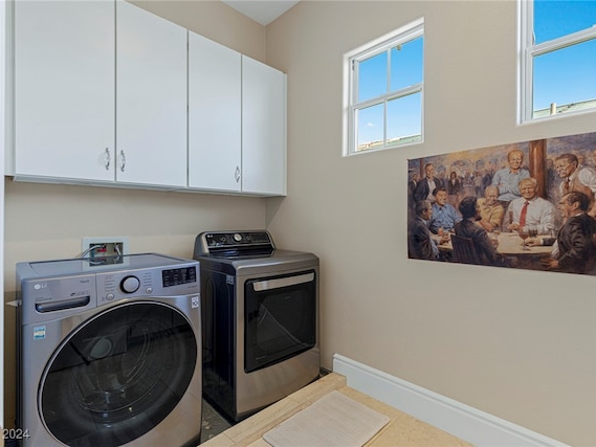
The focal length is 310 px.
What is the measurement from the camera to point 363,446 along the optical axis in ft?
4.92

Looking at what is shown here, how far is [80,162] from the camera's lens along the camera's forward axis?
4.93 ft

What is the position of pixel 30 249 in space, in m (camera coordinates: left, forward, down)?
(1.36, 1.62, 0.13)

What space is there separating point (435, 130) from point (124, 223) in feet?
6.19

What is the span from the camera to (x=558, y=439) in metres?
1.28

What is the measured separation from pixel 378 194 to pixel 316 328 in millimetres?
989

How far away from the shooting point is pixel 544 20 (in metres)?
1.39

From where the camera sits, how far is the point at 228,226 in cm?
243

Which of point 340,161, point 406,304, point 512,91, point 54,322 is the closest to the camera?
point 54,322

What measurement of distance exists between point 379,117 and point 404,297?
45.0 inches

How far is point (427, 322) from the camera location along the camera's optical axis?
1.67m

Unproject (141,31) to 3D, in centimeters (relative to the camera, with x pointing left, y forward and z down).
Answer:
(83, 168, -103)

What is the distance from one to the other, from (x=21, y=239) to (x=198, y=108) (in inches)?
45.3

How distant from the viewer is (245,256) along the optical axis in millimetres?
1977

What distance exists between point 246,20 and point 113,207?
181 centimetres

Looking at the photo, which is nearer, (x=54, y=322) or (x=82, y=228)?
(x=54, y=322)

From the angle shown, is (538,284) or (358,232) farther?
(358,232)

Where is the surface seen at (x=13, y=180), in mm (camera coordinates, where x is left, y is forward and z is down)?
(1394, 1555, -211)

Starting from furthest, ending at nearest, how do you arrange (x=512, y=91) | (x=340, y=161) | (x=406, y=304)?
(x=340, y=161), (x=406, y=304), (x=512, y=91)

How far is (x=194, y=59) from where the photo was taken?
6.17ft

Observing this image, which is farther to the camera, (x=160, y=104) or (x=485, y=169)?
(x=160, y=104)

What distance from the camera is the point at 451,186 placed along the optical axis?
1.57 m

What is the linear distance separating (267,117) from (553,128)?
1.70m
